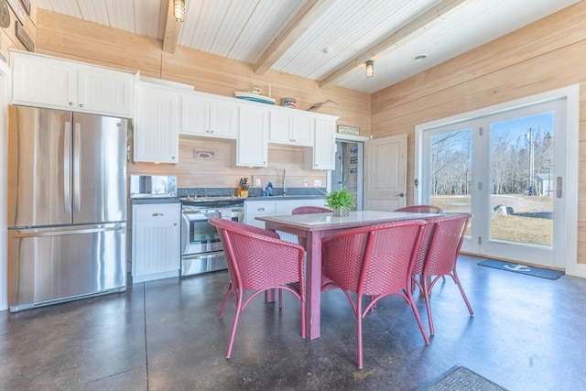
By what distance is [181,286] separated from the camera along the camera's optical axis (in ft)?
9.39

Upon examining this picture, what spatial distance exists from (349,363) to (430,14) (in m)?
3.50

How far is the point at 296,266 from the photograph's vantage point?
1.78 metres

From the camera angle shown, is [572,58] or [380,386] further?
[572,58]

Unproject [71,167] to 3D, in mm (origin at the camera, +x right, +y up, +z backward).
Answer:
(-1989, 255, -2412)

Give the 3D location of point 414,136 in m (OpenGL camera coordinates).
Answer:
(2.18, 1.05, -4.81)

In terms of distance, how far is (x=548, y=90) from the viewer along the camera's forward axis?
324 cm

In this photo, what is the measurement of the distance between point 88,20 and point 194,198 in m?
2.43

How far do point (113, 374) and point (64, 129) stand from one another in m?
2.09

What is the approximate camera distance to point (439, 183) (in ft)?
14.9

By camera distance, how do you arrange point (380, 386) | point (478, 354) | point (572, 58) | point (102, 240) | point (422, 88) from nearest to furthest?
point (380, 386) < point (478, 354) < point (102, 240) < point (572, 58) < point (422, 88)

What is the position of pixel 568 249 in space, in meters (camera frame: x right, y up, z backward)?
(3.19, -0.63, -3.11)

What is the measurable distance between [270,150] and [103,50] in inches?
98.0

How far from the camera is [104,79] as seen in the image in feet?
8.84

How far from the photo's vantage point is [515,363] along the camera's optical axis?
1.52 meters

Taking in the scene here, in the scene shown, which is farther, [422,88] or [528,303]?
[422,88]

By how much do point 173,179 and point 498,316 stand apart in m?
3.70

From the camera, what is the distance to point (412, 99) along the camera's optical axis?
15.8 ft

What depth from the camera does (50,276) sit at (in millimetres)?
2350

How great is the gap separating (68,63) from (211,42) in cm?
174

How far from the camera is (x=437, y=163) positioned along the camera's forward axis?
4.59 metres

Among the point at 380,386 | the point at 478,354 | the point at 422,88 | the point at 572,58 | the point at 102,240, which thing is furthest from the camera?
the point at 422,88

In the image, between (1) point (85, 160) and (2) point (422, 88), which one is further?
(2) point (422, 88)
